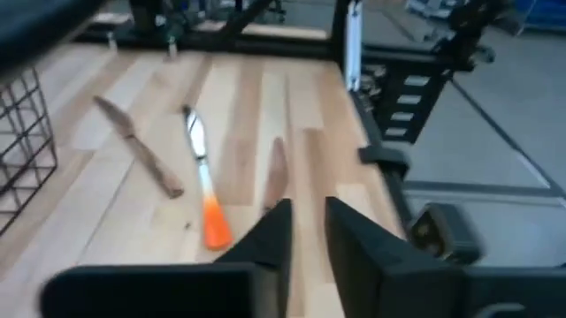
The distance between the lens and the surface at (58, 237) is 0.24 m.
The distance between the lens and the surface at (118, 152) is 0.32 m.
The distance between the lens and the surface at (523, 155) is 1.79 m.
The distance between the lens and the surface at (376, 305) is 0.06 m.
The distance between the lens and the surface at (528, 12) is 3.18 m.
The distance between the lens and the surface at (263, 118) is 0.39 m.
